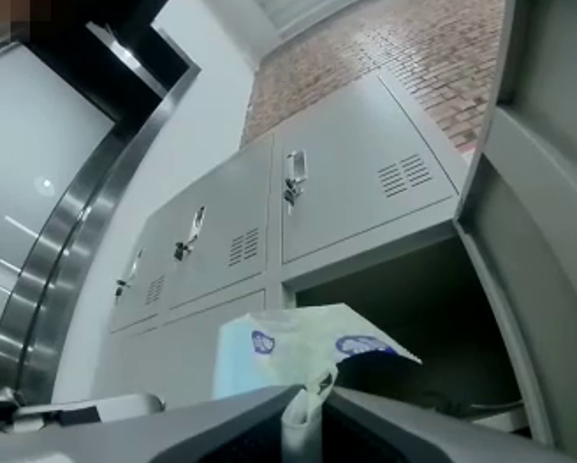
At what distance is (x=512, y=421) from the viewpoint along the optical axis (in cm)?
16.5

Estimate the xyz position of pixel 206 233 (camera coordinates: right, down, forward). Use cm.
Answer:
(-17.9, 0.2, 57.3)

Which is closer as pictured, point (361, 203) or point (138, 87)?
point (361, 203)

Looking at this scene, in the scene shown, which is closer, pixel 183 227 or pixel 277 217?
pixel 277 217

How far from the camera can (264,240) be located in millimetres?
438

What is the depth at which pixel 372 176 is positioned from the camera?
14.95 inches

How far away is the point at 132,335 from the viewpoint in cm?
53.9

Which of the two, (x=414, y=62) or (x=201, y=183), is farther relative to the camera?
(x=414, y=62)

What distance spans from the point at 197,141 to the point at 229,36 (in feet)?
7.353

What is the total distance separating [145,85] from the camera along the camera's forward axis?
1.225m

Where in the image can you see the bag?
(303, 400)

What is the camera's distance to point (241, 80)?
2.525 metres

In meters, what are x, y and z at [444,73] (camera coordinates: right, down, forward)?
(0.708, -0.759, 1.041)

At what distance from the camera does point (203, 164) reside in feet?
4.627

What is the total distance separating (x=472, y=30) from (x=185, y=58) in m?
1.762

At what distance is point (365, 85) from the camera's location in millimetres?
546

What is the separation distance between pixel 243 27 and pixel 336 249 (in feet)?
12.539

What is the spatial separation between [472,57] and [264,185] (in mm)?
1268
